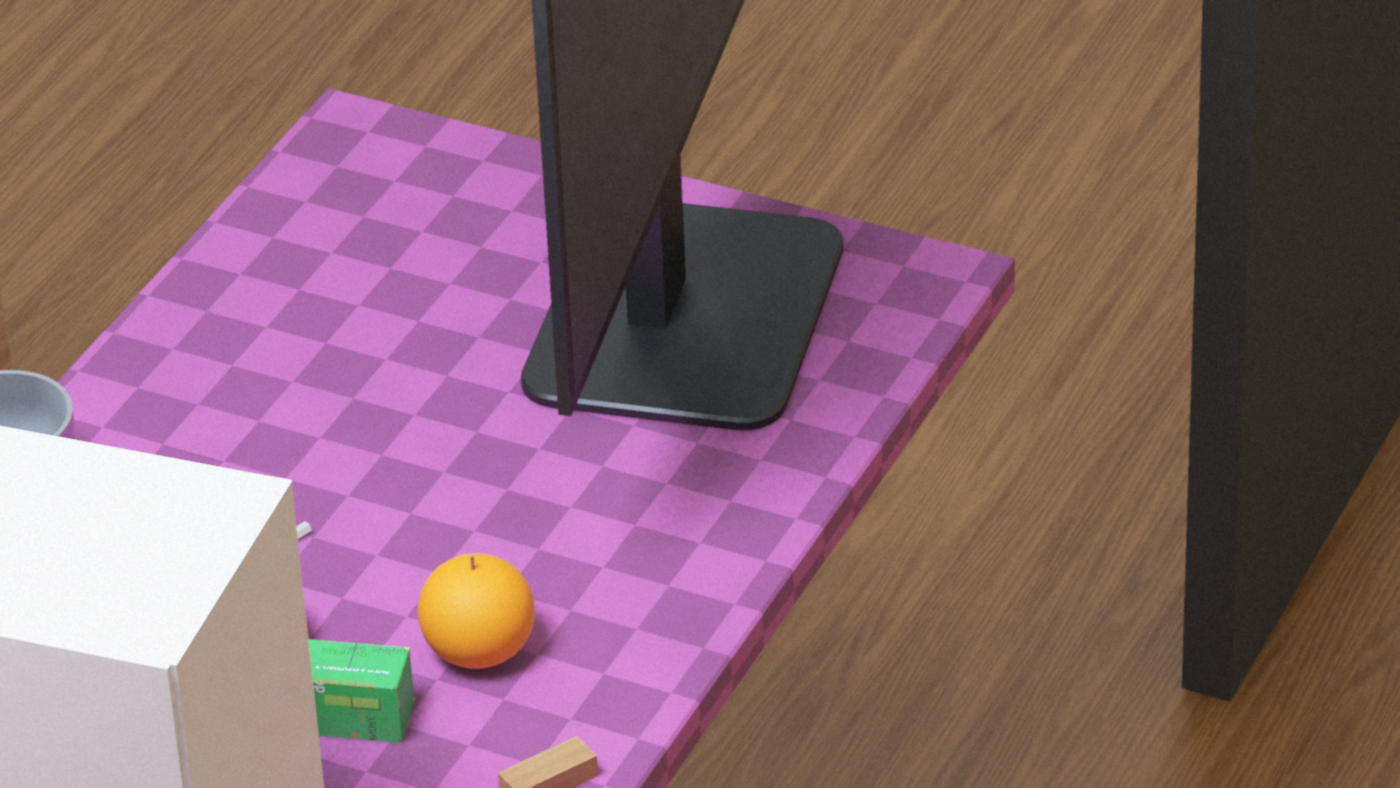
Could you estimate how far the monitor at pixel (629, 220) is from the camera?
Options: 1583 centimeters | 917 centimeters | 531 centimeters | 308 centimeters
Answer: 308 centimeters
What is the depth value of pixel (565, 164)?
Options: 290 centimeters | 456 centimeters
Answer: 290 centimeters
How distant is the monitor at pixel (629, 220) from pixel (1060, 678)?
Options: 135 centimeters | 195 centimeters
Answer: 135 centimeters
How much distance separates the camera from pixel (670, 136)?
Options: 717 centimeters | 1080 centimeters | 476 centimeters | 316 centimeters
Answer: 316 centimeters
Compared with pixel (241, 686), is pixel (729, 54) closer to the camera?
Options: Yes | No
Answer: No
